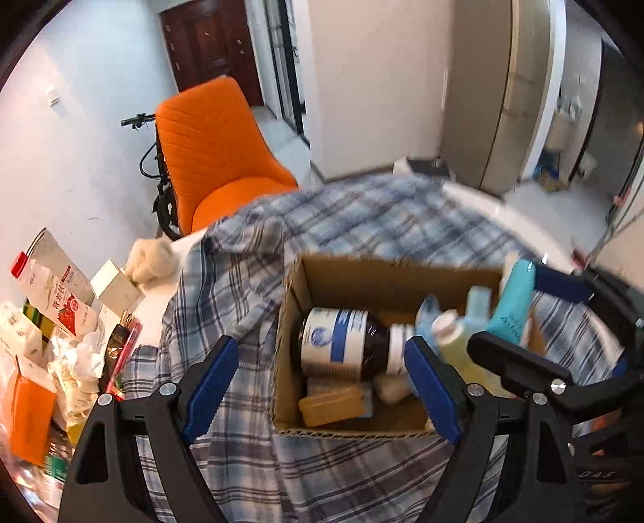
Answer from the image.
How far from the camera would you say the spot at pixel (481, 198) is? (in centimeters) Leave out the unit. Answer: 38.8
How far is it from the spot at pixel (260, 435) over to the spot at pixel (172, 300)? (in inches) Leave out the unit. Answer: 7.6
